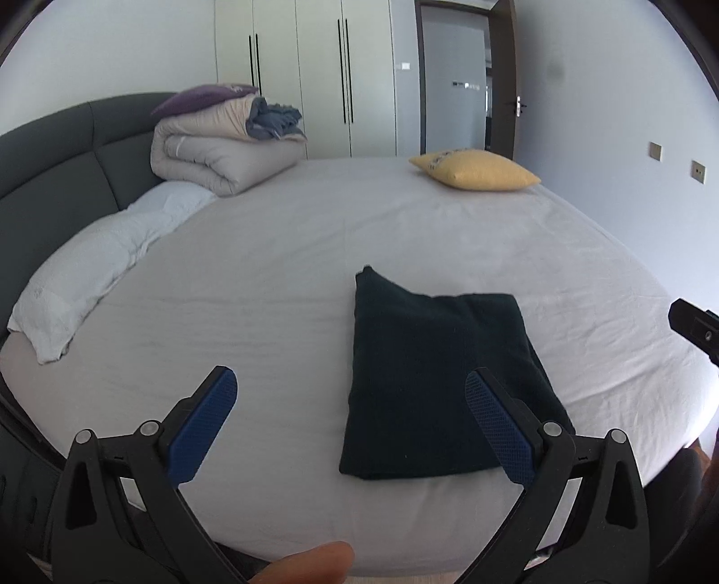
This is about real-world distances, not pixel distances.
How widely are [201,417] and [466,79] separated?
435.8 cm

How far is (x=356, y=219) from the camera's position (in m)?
0.74

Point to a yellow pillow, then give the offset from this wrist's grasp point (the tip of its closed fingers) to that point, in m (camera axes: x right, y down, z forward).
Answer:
[476, 173], offset (0.426, -0.435, 0.685)

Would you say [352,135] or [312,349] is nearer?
[312,349]

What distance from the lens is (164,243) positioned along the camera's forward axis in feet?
2.46

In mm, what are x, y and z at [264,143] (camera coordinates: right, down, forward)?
(-396, -676, 1103)

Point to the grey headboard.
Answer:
[59,170]

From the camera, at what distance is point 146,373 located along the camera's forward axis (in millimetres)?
351

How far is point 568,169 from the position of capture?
62.96 inches

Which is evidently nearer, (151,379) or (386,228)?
(151,379)

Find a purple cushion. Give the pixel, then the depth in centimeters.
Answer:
[201, 99], 85.7 centimeters

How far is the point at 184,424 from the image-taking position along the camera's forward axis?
0.07m

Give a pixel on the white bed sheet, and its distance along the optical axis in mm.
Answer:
[314, 269], 555 mm

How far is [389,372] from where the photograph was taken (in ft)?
0.92

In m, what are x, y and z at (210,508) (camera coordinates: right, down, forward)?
(-0.153, 0.236, 0.202)

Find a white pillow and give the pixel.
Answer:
(99, 269)

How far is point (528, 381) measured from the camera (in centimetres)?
27.0

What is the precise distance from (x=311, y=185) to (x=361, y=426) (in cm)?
101.4

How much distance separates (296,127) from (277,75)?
3.981 ft

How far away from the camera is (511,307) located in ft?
1.23

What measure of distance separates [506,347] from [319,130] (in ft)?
8.11

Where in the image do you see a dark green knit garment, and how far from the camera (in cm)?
[431,377], 27.4 cm
